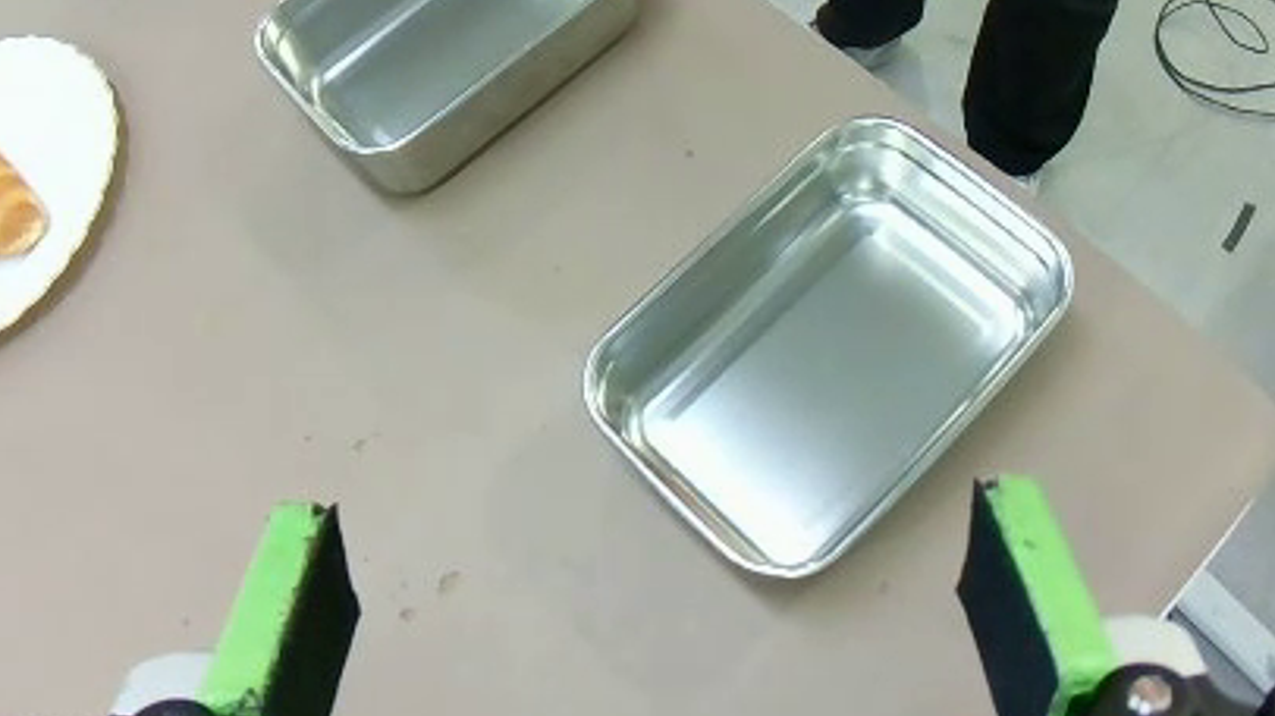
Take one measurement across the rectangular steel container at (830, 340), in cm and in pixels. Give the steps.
Actual size ~ 18.5 cm
Opposite edges: (668, 501), (985, 184)
Apparent size = sqrt((985 - 668)**2 + (501 - 184)**2) = 448 px
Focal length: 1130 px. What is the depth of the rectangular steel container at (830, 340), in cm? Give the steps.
Distance from the camera = focal length * actual size / apparent size = 1130 * 18.5 / 448 = 46.7 cm
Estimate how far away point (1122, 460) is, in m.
0.43
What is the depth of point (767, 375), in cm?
48.1
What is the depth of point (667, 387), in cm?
47.8
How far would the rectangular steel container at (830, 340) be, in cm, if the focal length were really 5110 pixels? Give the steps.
Distance from the camera = focal length * actual size / apparent size = 5110 * 18.5 / 448 = 211.0 cm
